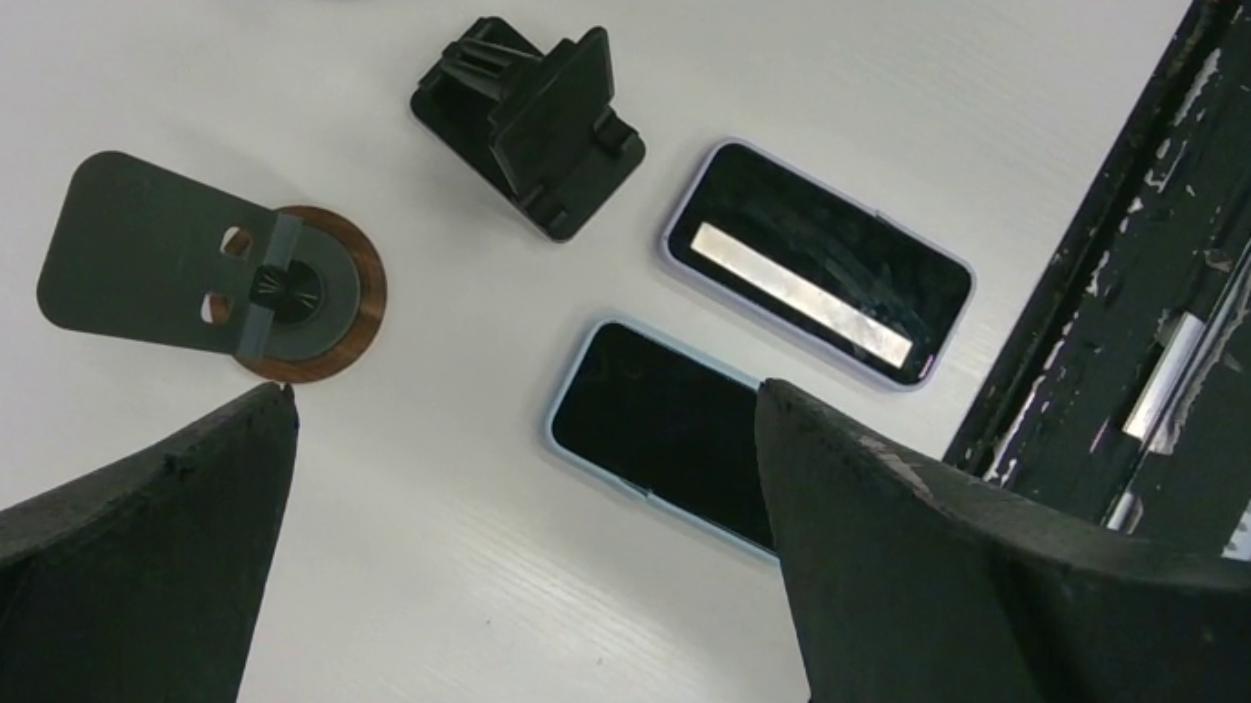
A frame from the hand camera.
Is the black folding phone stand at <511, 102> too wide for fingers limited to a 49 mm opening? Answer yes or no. Yes
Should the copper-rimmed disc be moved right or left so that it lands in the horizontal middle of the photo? right
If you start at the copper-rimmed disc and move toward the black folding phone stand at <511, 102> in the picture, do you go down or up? up
